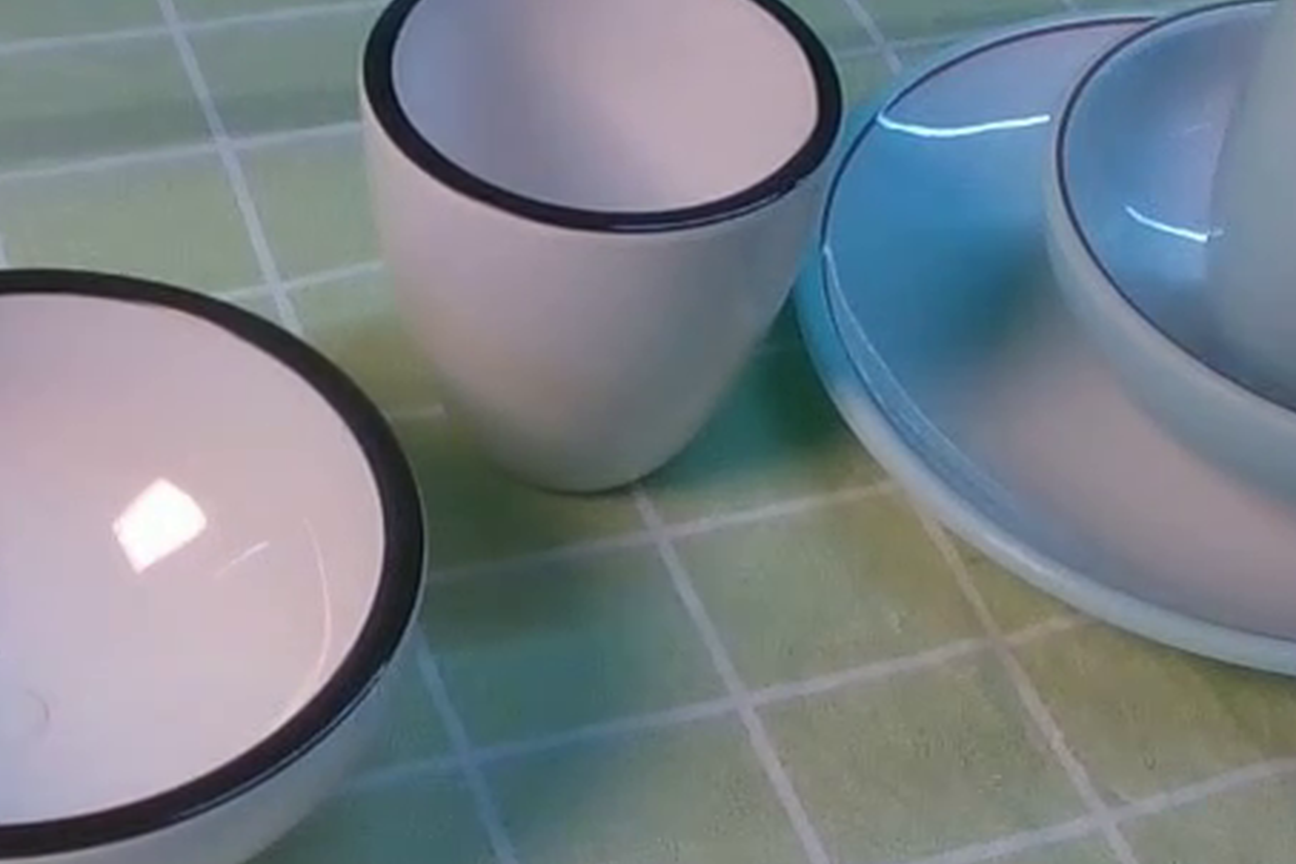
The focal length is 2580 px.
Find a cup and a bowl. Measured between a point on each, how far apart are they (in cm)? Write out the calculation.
Cup: pixel (596, 84), depth ~ 44.0 cm
Bowl: pixel (10, 536), depth ~ 41.0 cm
Offset in the image plane ~ 12.0 cm
Depth offset = 44.0 - 41.0 = 3.0 cm
Straight-line distance = sqrt(offset in the image plane**2 + depth offset**2) = sqrt(12.0**2 + 3.0**2) = 12.4 cm
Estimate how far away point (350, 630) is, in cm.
36.1
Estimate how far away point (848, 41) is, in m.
0.551
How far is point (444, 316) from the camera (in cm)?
41.2
